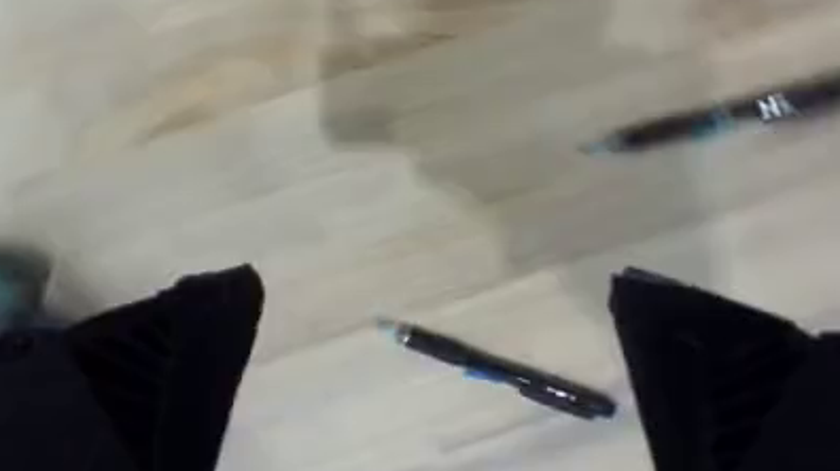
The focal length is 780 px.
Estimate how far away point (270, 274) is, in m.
0.425
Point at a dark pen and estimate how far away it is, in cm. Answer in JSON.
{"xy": [544, 389], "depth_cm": 44.0}
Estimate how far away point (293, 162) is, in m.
0.406
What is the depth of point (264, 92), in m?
0.395
